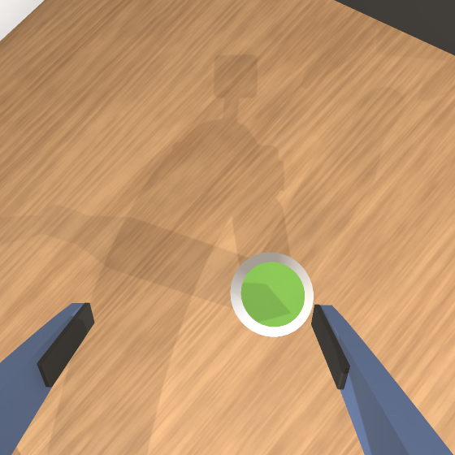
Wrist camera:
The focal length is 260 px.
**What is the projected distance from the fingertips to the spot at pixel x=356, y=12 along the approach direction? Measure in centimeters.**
Approximately 32.7 centimeters

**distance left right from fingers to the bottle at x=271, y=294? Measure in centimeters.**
Right: 3.1 centimeters

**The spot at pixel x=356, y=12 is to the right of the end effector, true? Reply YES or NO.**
YES

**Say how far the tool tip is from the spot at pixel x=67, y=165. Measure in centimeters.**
Approximately 33.0 centimeters

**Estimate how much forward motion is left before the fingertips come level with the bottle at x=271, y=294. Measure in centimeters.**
Approximately 1.6 centimeters

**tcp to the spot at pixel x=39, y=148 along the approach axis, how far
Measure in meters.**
Approximately 0.283 meters

